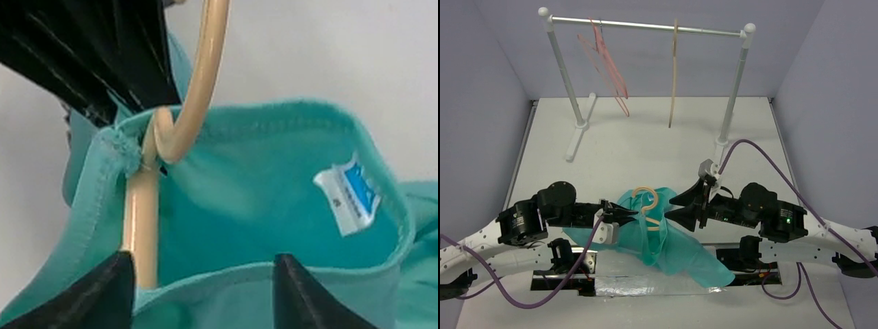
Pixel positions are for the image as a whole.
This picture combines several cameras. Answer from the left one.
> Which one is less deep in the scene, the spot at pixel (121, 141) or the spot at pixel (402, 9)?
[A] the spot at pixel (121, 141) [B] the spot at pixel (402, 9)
A
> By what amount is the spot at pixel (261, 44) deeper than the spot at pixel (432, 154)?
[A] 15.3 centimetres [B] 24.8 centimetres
A
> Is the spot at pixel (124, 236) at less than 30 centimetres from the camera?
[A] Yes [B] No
A
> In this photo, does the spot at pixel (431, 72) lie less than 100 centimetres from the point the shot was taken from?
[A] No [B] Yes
B
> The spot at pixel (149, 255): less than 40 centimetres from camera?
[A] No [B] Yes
B
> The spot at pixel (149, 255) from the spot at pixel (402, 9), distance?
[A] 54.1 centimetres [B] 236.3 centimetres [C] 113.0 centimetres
A
